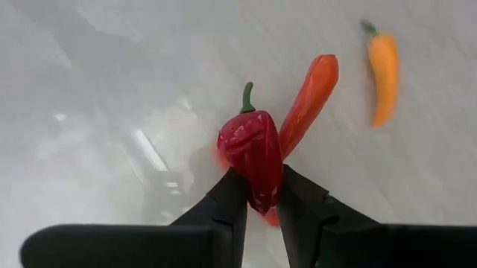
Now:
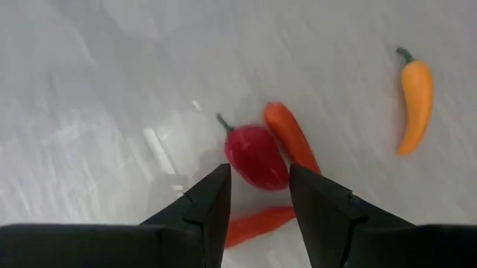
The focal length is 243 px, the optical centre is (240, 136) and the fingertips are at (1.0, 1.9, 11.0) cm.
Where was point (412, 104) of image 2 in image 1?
[380, 77]
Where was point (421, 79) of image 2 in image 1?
[386, 52]
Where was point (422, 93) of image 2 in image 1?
[388, 65]
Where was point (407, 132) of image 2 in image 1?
[378, 104]
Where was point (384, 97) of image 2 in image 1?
[355, 74]
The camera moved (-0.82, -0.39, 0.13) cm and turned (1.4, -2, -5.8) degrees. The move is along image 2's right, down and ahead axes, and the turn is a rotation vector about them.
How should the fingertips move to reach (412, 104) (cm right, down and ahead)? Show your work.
Same point in image 1: (380, 77)
Lens distortion: small
Without the rotation = (380, 77) rotated by (-1.4, 2, 5.8) degrees = (396, 97)
Shift in x = 396 − 412 = -16 px
Pixels from centre = 396 − 240 = 156 px
Depth = (focal length × move right − pixels from centre × move ahead) / shift = (243 × (-0.82) − 156 × 0.13) / (-16) = (-199.26 − 20.28) / (-16) = -219.54 / (-16) = 13.7 cm
Right of the camera ≈ 9.9 cm
Down from the camera ≈ -1.8 cm
Offset = (right, down, depth) − fingertips = (9.9, -1.8, 13.7) − (1.0, 1.9, 11.0) = (8.9, -3.7, 2.7) cm
Would the fingertips close on that exact spot? no
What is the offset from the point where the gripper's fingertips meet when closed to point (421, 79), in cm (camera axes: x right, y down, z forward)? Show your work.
Same point in image 1: (386, 52)
Lens distortion: small
Without the rotation = (386, 52) rotated by (-1.4, 2, 5.8) degrees = (404, 73)
Shift in x = 404 − 421 = -17 px
Pixels from centre = 404 − 240 = 164 px
Depth = (focal length × move right − pixels from centre × move ahead) / shift = (243 × (-0.82) − 164 × 0.13) / (-17) = (-199.26 − 21.32) / (-17) = -220.58 / (-17) = 13.0 cm
Right of the camera ≈ 9.9 cm
Down from the camera ≈ -3.1 cm
Offset = (right, down, depth) − fingertips = (9.9, -3.1, 13.0) − (1.0, 1.9, 11.0) = (8.9, -5.0, 2.0) cm
Would the fingertips close on that exact spot? no
